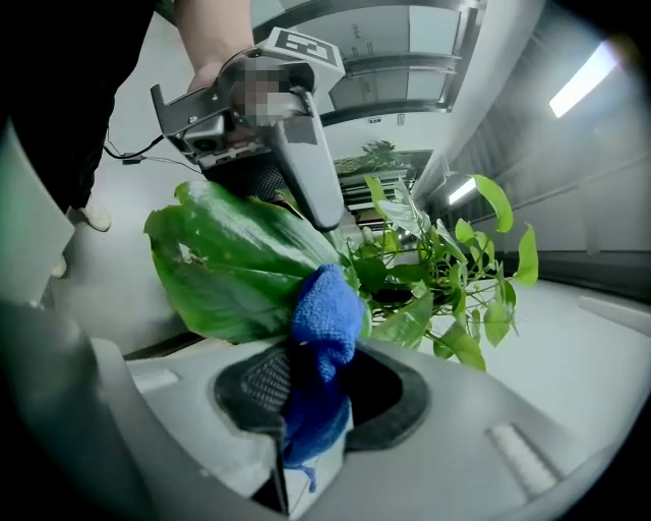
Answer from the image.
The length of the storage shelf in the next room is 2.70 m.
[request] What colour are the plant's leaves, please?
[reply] The leaves are green.
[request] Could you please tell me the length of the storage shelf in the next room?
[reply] The storage shelf in the next room is 2.70 m long.
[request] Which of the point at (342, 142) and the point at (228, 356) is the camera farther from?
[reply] point at (342, 142)
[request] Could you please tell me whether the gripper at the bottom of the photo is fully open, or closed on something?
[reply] It is closed on something, holding it between its jaws.
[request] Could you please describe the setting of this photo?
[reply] Indoors, with potted-type leafy plants and ceiling lights
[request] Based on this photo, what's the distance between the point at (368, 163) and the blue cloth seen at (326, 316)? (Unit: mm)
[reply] 3155
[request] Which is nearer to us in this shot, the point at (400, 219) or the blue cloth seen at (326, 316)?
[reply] blue cloth seen at (326, 316)
